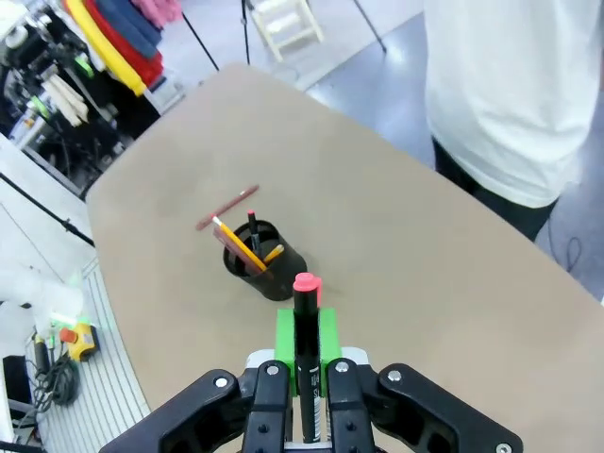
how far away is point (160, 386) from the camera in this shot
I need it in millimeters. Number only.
497

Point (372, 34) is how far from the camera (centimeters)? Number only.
236.3

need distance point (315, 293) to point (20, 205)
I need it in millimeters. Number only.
1920

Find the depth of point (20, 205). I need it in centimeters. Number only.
135.1

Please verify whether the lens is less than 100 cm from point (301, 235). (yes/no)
Yes.

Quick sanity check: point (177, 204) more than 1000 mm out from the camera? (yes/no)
No.

